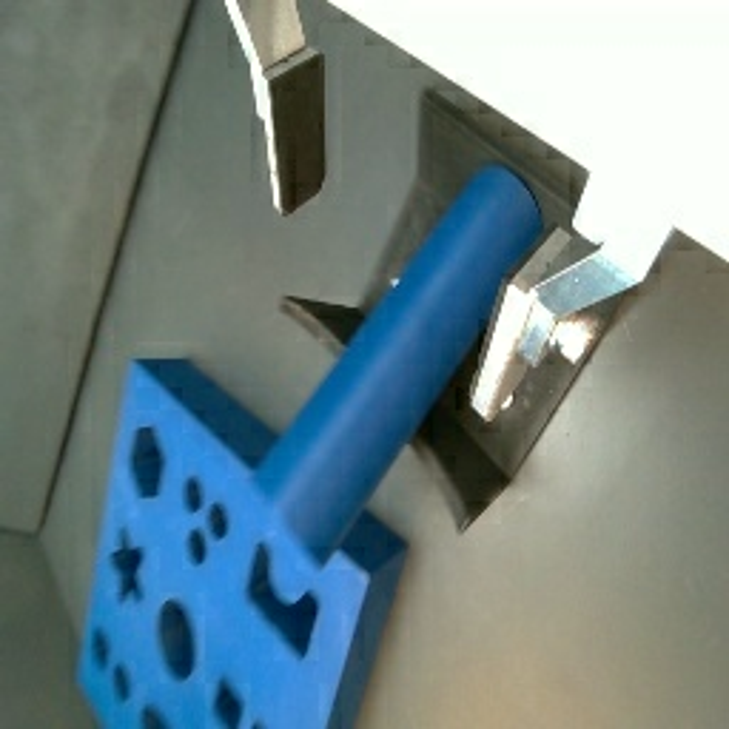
I need to know: is point (x=24, y=246) over 76 cm from the camera? (yes/no)
No.
Let me know how far beyond point (x=693, y=425) point (x=300, y=254) sits along the viewing direction. [centimetres] Reply in plain English.
12 cm more distance.
What's the distance from my viewpoint to point (x=354, y=570)? [centimetres] Reply in plain English.
The camera is 23 cm from point (x=354, y=570).
